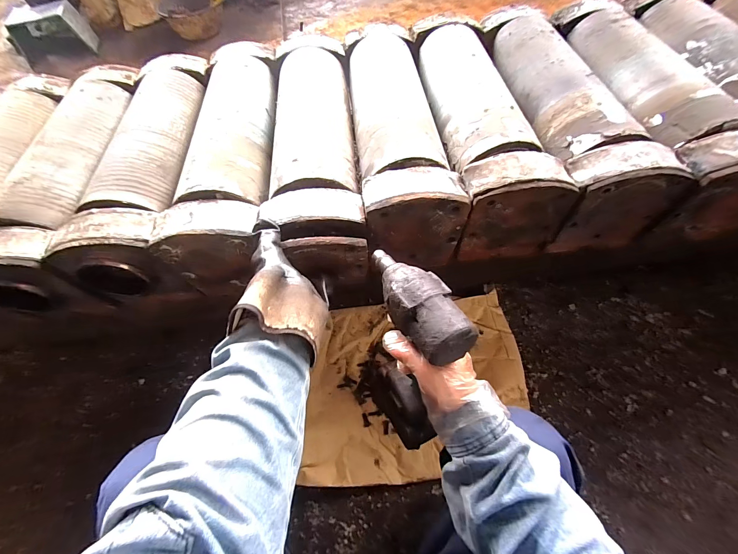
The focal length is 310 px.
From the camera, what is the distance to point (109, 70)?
2.324ft

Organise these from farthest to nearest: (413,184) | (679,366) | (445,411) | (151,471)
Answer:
(679,366) → (413,184) → (445,411) → (151,471)

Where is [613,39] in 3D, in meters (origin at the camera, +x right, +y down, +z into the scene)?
(0.499, -0.484, 0.633)

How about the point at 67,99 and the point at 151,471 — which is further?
the point at 67,99

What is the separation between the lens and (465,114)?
0.55 metres

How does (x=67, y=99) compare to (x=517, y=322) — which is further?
(x=517, y=322)

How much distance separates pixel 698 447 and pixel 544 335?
0.39 meters

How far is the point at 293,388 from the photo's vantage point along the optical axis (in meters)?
0.31

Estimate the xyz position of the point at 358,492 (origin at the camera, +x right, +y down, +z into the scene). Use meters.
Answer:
(-0.024, 0.477, 0.690)

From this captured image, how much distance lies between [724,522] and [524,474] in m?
0.78

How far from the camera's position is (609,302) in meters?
0.89

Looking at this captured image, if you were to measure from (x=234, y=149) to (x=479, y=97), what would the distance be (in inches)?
17.42

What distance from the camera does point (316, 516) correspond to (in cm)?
67.9

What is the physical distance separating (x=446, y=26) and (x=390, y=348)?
739mm

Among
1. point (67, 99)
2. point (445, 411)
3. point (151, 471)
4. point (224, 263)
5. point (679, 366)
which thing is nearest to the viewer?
point (151, 471)

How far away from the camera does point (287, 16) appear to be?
191.7 centimetres

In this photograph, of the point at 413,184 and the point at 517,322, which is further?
the point at 517,322

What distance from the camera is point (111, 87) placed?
0.68 meters

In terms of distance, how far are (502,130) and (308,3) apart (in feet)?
7.54

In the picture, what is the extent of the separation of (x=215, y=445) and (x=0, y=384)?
1.05 m

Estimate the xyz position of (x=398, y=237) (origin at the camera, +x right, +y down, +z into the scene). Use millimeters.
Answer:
(47, -64, 502)

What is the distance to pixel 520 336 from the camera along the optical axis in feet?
2.76

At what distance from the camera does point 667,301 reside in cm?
86.5
